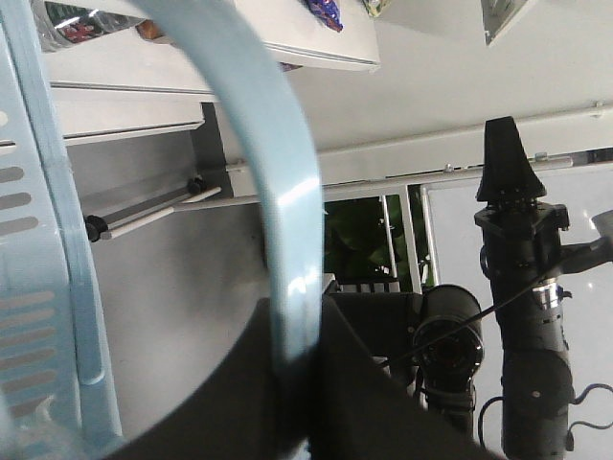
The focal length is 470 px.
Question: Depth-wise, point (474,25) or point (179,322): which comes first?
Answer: Point (474,25).

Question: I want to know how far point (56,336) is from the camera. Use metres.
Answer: Roughly 0.286 m.

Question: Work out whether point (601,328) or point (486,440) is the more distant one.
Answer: Point (601,328).

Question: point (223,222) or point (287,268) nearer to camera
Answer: Point (287,268).

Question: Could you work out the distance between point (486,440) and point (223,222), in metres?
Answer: Roughly 1.398 m.

